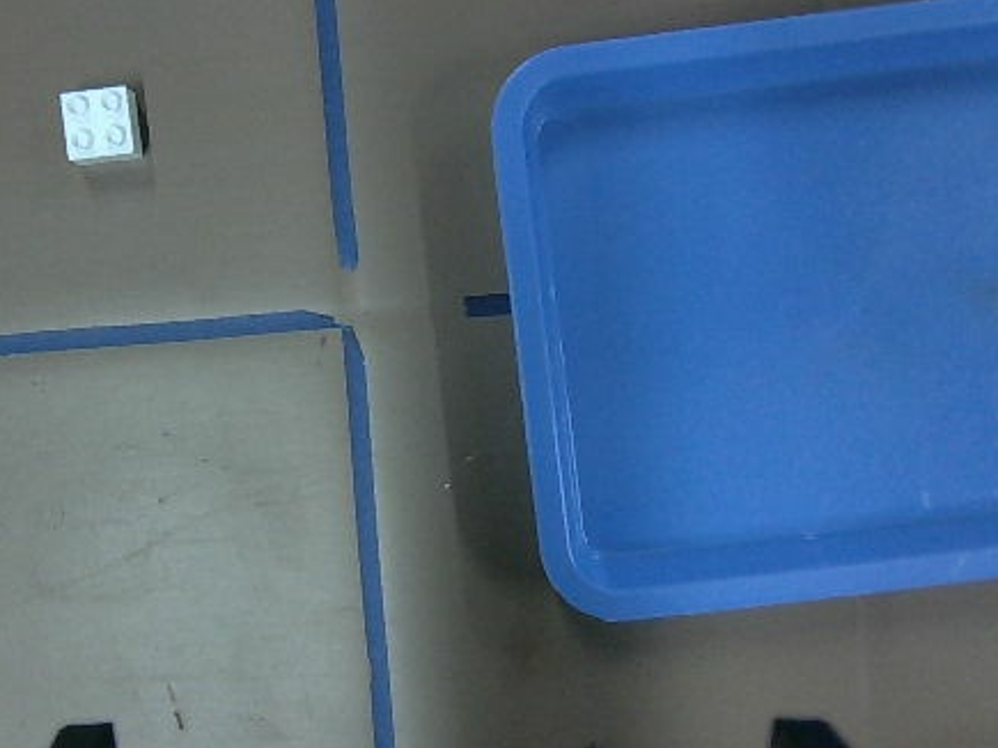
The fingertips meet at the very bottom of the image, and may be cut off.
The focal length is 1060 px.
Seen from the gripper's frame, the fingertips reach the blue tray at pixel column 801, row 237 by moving 0.195 m to the right, 0.072 m up and 0.366 m forward.
